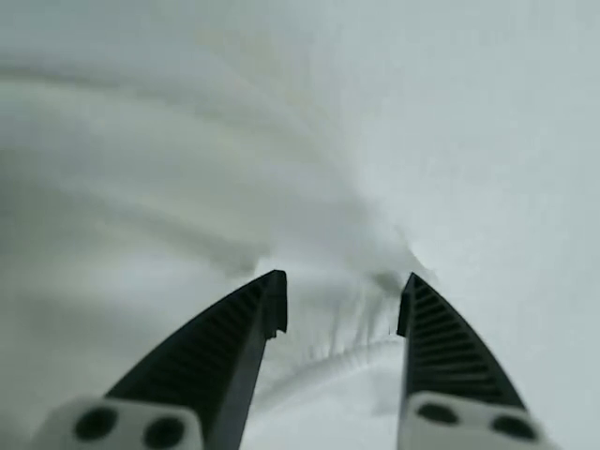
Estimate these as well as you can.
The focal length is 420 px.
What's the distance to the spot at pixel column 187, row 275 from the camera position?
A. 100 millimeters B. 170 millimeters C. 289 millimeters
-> B.
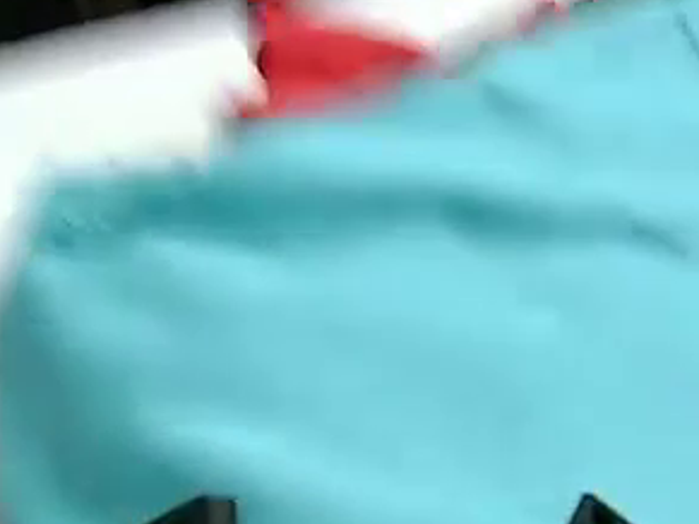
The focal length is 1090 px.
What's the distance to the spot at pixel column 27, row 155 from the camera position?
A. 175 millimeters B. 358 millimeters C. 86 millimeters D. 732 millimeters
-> B.
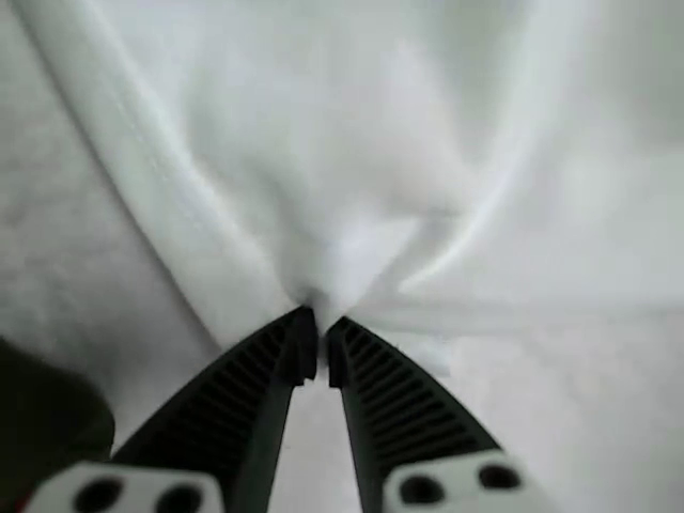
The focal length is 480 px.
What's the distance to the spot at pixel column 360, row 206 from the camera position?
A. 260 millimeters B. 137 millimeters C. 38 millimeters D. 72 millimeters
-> B.
